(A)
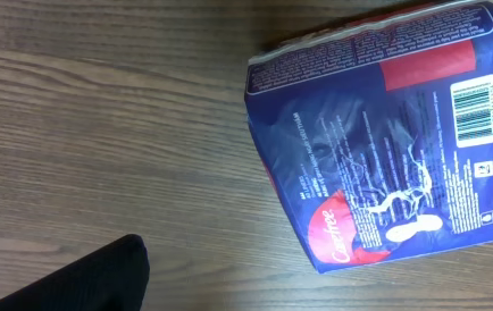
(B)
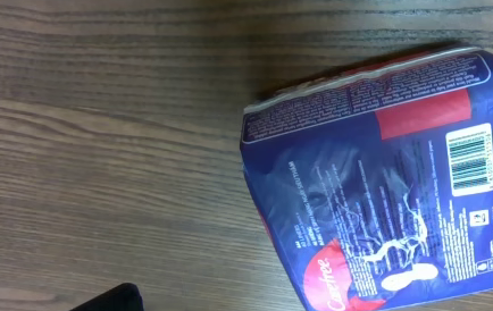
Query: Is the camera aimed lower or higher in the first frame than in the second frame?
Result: Lower
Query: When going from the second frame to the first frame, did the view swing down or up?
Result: Down
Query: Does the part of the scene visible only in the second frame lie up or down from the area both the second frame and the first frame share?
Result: Up
